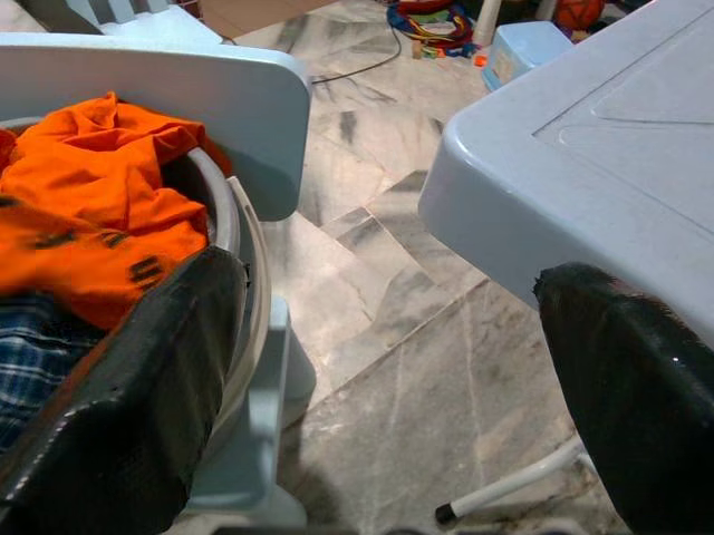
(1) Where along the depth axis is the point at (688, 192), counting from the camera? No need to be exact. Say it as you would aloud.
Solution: Six inches.
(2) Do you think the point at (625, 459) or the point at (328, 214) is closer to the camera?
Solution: The point at (625, 459).
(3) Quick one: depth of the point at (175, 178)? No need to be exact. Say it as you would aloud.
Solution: Sixteen inches.
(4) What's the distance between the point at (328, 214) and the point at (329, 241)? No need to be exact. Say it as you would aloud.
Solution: Three inches.
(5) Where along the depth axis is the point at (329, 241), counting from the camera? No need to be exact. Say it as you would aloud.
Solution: Forty-four inches.
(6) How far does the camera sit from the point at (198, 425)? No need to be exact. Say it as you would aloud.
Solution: Three inches.
